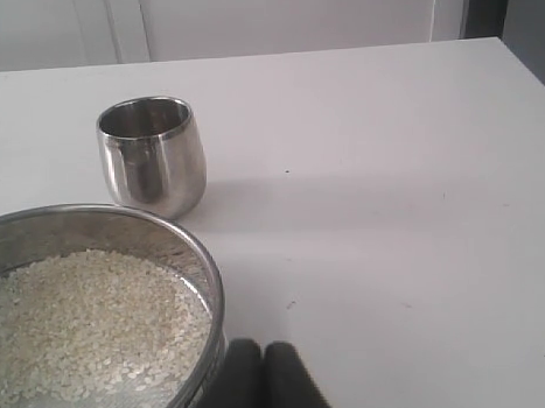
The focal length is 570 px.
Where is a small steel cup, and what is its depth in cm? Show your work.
Position in the image: (163, 152)
Edge pixels: (104, 167), (202, 150)
Apparent span = sqrt((202 - 104)^2 + (167 - 150)^2) = 99 px
Actual span ≈ 7.0 cm
Distance from the camera = focal length * actual span / apparent span = 570 * 7.0 / 99 = 40.3 cm
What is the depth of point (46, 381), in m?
0.315
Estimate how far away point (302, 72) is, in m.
0.656
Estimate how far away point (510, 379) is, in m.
0.302
